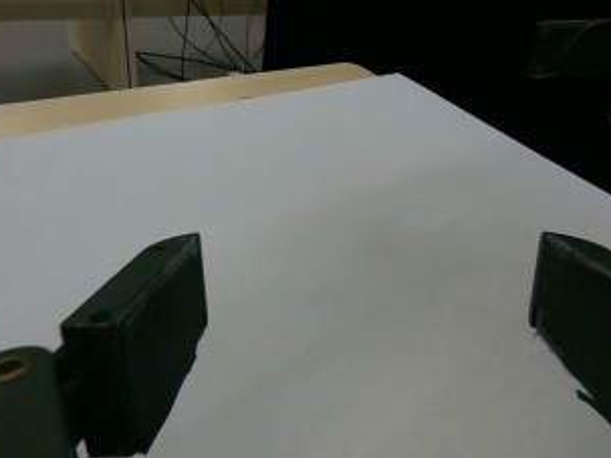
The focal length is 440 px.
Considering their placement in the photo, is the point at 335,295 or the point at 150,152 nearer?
the point at 335,295

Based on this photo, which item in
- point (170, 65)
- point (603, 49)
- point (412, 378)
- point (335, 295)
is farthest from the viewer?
point (170, 65)

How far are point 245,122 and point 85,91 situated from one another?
1652mm

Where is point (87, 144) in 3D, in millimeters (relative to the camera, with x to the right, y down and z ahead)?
(-189, -74, 393)

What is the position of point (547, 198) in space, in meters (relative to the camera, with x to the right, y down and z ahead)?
(0.266, -0.033, 0.462)

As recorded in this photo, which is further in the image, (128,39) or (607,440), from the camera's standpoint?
(128,39)

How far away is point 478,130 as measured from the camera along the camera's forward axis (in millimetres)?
568

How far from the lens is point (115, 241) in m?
0.313

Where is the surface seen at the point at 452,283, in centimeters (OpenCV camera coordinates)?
(11.5, 4.3, 33.5)

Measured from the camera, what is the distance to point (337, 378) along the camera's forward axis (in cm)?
25.8

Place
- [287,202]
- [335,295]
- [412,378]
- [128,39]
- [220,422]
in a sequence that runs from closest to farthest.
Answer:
[220,422] < [412,378] < [335,295] < [287,202] < [128,39]

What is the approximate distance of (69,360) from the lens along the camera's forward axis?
0.206ft

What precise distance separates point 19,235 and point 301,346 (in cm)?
20.3

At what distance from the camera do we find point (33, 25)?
222.2 cm

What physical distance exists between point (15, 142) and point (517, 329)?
0.428 metres

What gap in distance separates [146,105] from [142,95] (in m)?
0.026

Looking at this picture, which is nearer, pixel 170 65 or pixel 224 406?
pixel 224 406

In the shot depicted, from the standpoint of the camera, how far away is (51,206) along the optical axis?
328mm

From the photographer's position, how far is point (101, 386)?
64 millimetres

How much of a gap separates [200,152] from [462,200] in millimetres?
259

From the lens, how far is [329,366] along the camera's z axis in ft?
0.866

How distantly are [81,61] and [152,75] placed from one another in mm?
303

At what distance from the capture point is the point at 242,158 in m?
0.420
